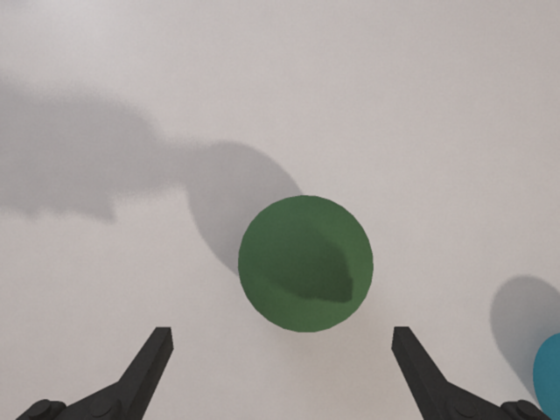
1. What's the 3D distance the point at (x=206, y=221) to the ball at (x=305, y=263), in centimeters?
8.3
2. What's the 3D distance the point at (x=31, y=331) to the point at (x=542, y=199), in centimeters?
32.7
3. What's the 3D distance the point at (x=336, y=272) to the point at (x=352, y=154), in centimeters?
11.0
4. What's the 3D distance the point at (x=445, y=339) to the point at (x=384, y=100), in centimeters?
16.2
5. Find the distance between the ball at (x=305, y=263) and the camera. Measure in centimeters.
12.2
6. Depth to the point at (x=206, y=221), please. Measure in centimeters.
18.4
